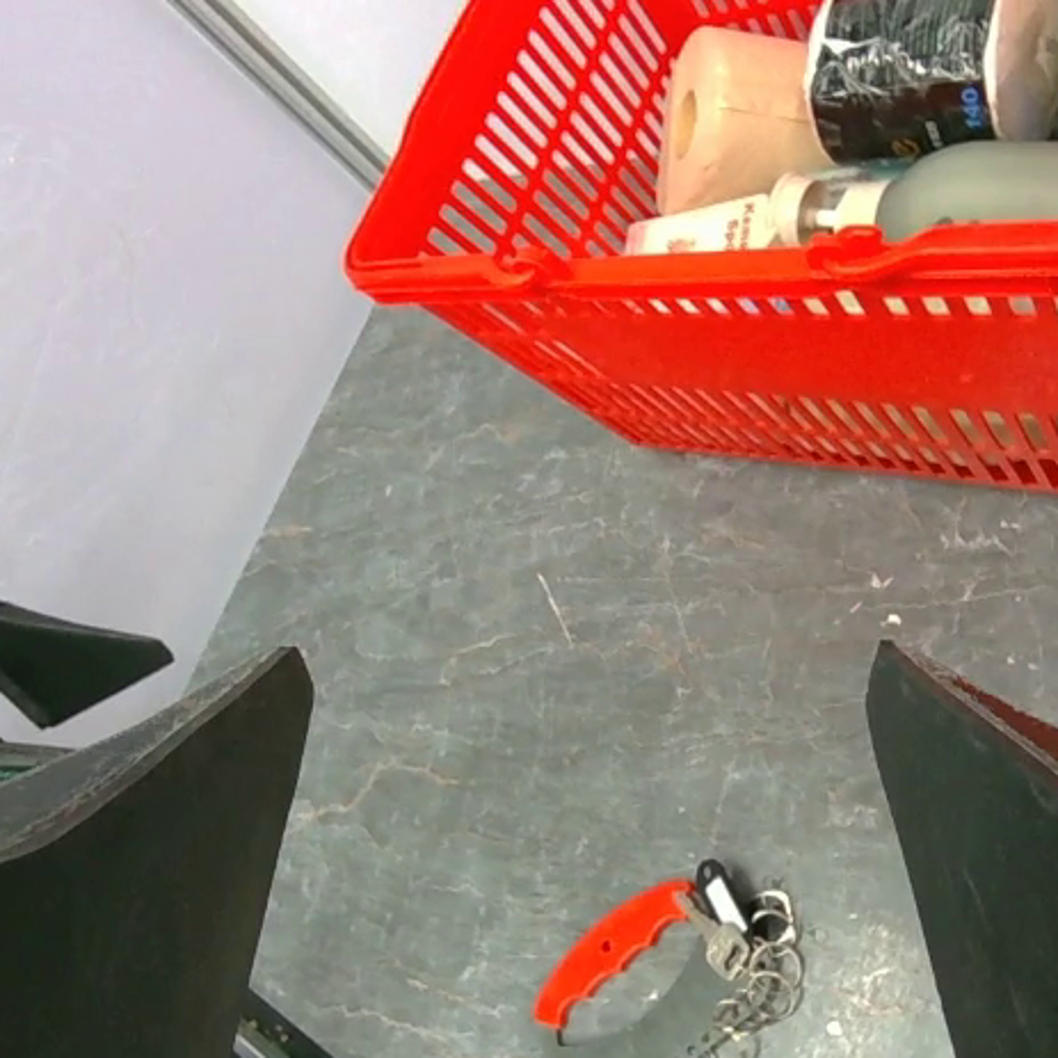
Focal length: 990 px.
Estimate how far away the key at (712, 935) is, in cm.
49.0
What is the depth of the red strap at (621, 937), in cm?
56.1
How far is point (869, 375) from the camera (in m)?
0.431
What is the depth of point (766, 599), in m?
0.573
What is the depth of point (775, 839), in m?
0.510
